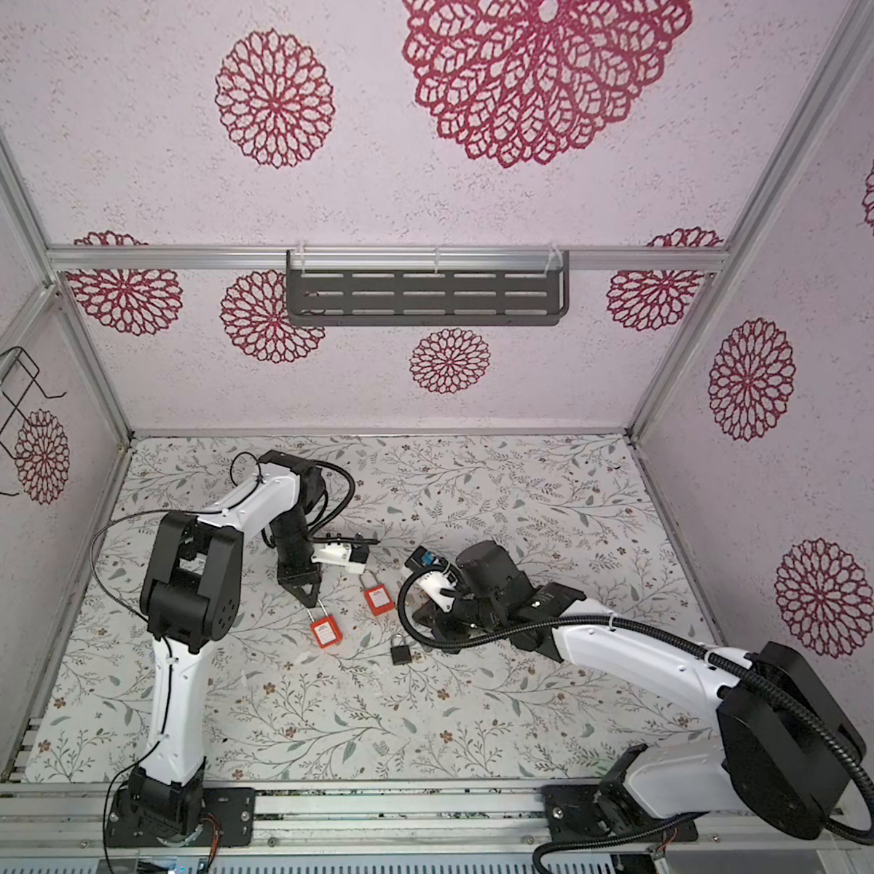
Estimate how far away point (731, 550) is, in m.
0.988
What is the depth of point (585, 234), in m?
0.935
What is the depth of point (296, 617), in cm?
95.3
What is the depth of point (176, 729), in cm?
62.5
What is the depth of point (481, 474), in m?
1.169
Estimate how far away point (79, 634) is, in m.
0.937
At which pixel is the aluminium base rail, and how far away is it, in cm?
(497, 818), 77.0 cm
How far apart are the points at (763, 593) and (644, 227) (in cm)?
65.5
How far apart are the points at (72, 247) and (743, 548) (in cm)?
128.4
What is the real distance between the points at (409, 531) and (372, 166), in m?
0.636
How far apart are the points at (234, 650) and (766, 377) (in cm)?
100.0
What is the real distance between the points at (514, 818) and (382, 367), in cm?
83.1
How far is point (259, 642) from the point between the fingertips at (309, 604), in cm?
10.9
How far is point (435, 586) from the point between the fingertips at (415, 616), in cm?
11.5
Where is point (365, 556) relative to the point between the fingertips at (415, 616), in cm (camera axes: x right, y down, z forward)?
-7.8, -9.2, 1.5
